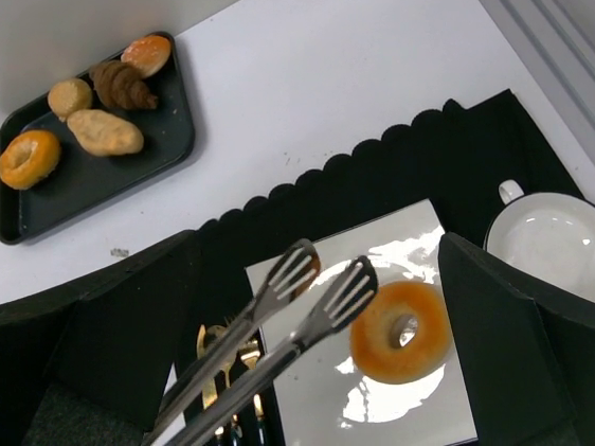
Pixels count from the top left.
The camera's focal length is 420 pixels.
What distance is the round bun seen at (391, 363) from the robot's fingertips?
25.3 centimeters

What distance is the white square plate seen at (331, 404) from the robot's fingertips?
30.4 centimeters

